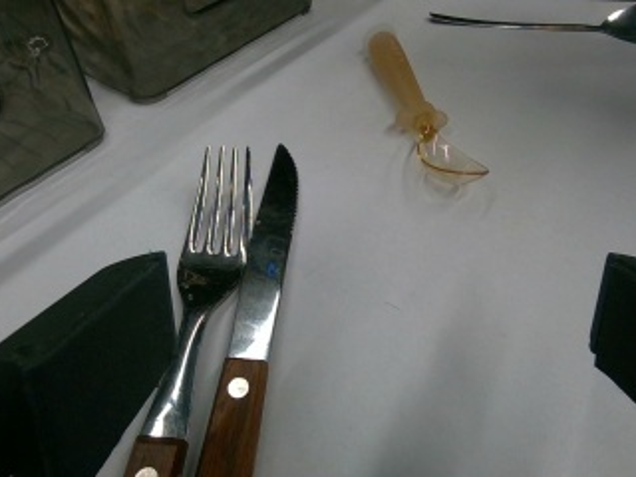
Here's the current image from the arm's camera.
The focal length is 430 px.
<question>i need the depth for the surface at x=74, y=378</question>
<answer>6.3 centimetres.</answer>
<question>how far the fork located at x=205, y=269 from the surface at x=281, y=193</question>
<answer>4.6 centimetres.</answer>
<question>How far away from the viewer does the fork located at x=205, y=269 sit?</question>
<answer>15.4 centimetres.</answer>
<question>Find the real distance, not the image one, between the surface at x=213, y=102 and the surface at x=253, y=94.</question>
<answer>2.1 centimetres.</answer>
<question>Depth check: is the surface at x=213, y=102 in front of the surface at x=231, y=223 from the camera's point of view?</question>
<answer>No.</answer>
<question>Please report how much more distance separates the camera from the surface at x=253, y=94 than from the surface at x=350, y=360.</question>
<answer>8.9 centimetres.</answer>
<question>Report the depth value at the surface at x=281, y=193.</question>
<answer>17.9 centimetres.</answer>
<question>need distance the surface at x=211, y=255 to the surface at x=350, y=360</question>
<answer>6.2 centimetres.</answer>
